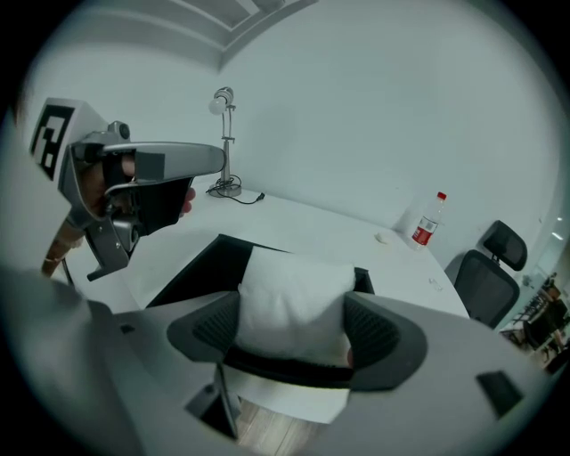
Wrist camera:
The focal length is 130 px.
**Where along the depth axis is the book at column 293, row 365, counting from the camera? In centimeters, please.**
Book not found.

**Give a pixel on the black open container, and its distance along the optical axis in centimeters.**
column 202, row 265, 14.1 cm

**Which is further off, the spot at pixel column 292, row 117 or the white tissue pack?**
The spot at pixel column 292, row 117.

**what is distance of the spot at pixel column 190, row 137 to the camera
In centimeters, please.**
55.3 cm.

